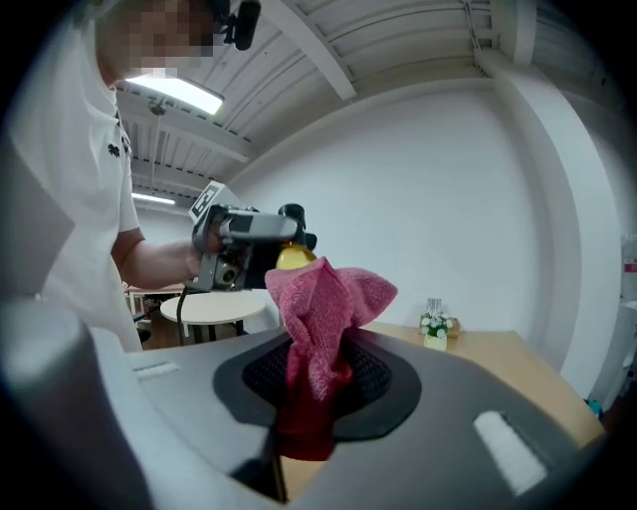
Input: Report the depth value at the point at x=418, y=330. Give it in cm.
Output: 79.1 cm.
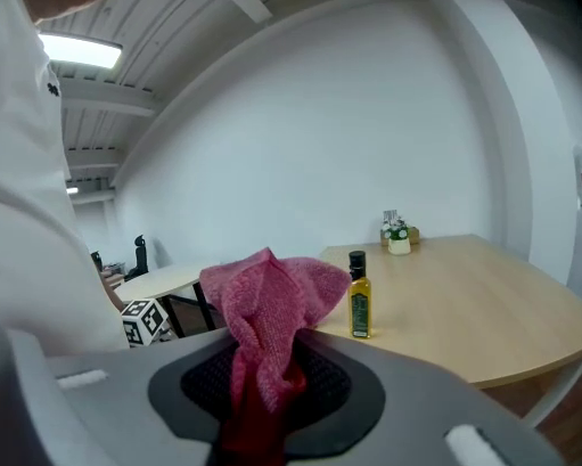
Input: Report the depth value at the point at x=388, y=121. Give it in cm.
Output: 95.1 cm.
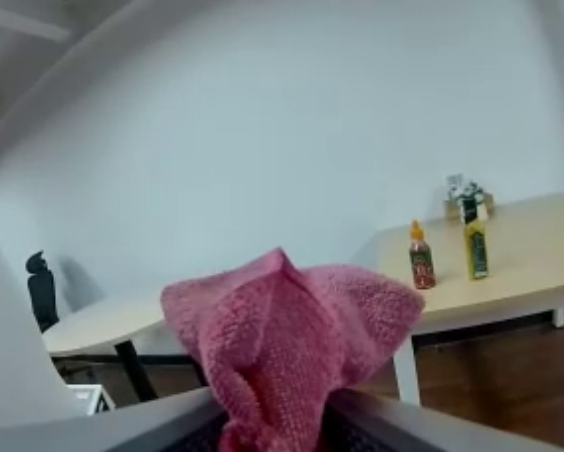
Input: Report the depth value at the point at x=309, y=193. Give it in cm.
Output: 167.9 cm.
